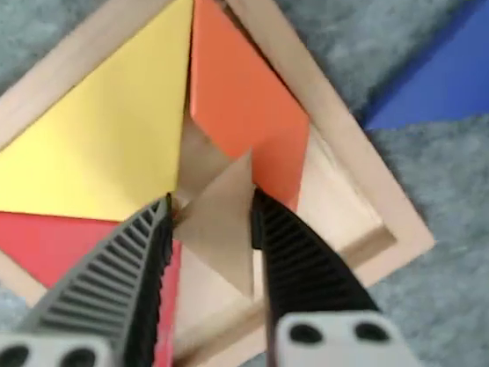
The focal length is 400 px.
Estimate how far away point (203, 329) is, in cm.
14.3
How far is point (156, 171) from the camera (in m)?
0.112
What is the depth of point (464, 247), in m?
0.131
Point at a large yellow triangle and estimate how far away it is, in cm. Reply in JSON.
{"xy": [98, 156], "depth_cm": 11.0}
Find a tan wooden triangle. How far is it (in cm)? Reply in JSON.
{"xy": [214, 223], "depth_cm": 11.4}
